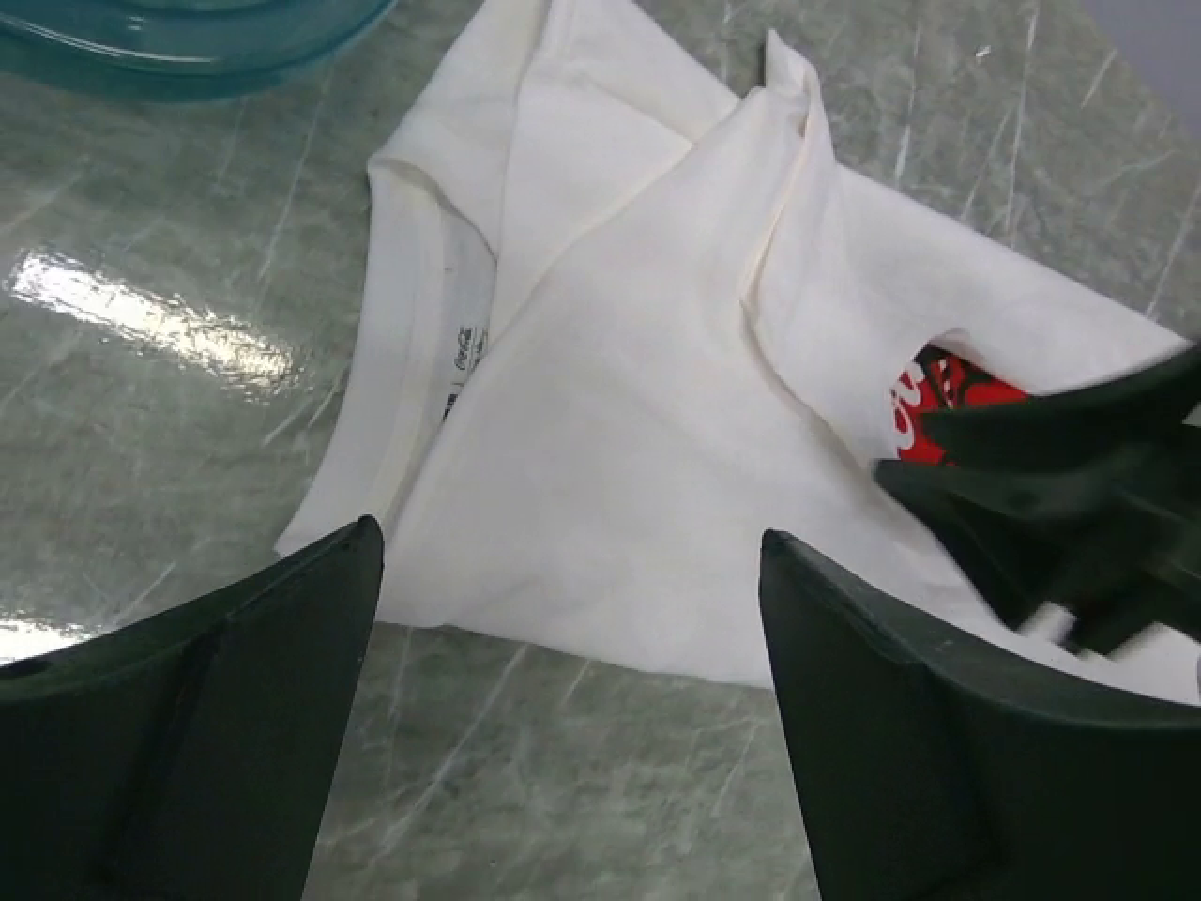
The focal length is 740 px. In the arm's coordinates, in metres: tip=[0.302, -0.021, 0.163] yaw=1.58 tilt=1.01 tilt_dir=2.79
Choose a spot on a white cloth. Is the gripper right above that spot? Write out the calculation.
White cloth: pixel (702, 299)
Going straight down, the gripper lands at: (401, 514)
Error right in the picture ≈ 0.136 m
Error up in the picture ≈ 0.097 m
Picture right, in the arm's axes = (cos(yaw), sin(yaw)) = (cos(1.58), sin(1.58)) = (-0.009, 1.000)
Picture up, in the arm's axes = (-sin(yaw), cos(yaw)) = (-1.000, -0.009)
Move = error right × picture right + error up × picture up = 0.136 × (-0.009, 1.000) + 0.097 × (-1.000, -0.009) = (-0.098, 0.135) m
Goal = tip + move = (0.302, -0.021) + (-0.098, 0.135) = (0.204, 0.114) m
Distance to move = √((-0.098)² + 0.135²) = 0.167 m
Lined up (within 0.02 m)? 0.167 ≥ 0.02, so no
